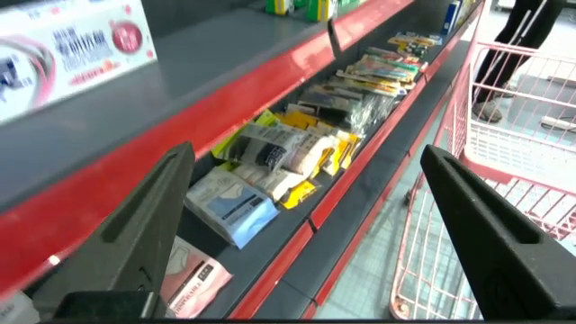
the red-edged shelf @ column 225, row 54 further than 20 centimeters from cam yes
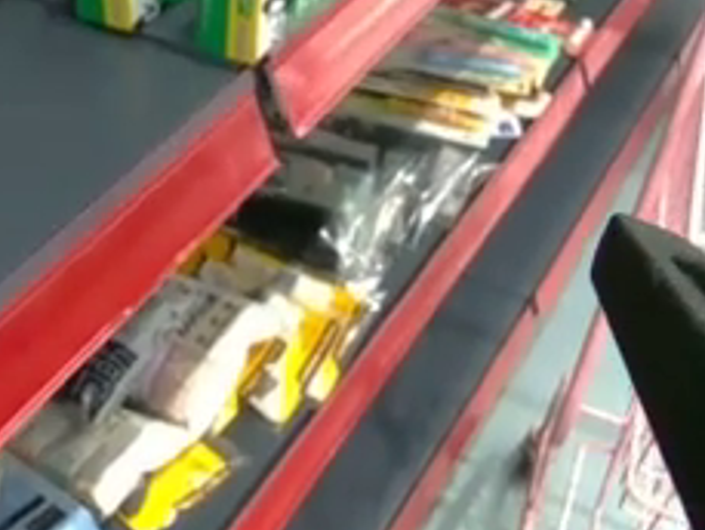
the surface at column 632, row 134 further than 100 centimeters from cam yes
